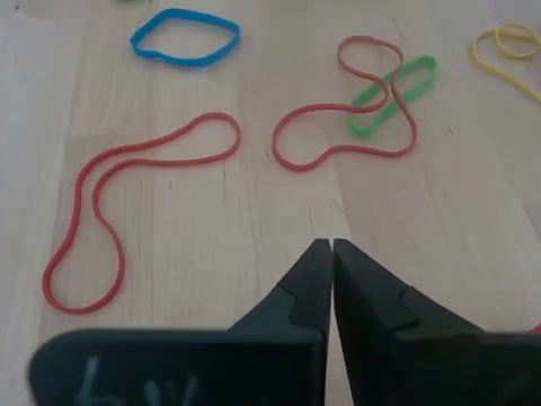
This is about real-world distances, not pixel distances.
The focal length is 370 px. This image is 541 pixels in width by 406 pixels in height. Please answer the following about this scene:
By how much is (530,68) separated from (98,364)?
0.290m

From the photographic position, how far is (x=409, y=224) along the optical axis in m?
0.179

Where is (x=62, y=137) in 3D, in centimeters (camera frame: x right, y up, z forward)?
(-11.4, 3.6, 20.8)

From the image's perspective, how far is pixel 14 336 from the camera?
15.9 cm

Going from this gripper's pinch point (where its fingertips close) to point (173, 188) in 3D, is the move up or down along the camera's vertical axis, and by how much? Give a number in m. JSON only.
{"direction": "up", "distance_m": 0.026}

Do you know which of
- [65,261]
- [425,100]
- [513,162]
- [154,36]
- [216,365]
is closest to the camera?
[216,365]

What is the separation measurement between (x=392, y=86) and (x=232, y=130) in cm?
10.2

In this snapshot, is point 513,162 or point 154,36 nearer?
point 513,162

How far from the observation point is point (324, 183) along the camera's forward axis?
192 millimetres

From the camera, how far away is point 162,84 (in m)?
0.226

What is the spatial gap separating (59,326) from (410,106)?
0.214m

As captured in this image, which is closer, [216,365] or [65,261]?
[216,365]

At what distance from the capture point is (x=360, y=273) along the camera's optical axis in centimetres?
8.2

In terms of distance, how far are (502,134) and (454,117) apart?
0.094 ft

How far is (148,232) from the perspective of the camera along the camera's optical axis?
181mm

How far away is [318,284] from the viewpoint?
2.98 inches

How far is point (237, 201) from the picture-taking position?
187mm

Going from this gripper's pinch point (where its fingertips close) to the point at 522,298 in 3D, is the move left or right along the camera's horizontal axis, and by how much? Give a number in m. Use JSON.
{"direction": "right", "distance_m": 0.099}

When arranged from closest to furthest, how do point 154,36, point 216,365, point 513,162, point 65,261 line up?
1. point 216,365
2. point 65,261
3. point 513,162
4. point 154,36

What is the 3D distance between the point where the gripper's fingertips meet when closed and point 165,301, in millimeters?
89

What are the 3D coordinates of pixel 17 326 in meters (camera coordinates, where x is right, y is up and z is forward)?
(-0.107, -0.052, 0.161)

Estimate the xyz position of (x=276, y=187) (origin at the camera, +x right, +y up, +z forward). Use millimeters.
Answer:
(4, 8, 191)

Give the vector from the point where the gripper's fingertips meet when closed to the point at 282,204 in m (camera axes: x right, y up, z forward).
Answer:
(-0.012, 0.018, 0.078)

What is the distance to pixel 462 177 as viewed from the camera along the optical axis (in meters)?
0.191

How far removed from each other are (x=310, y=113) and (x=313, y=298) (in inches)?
6.35

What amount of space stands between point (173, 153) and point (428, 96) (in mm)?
156
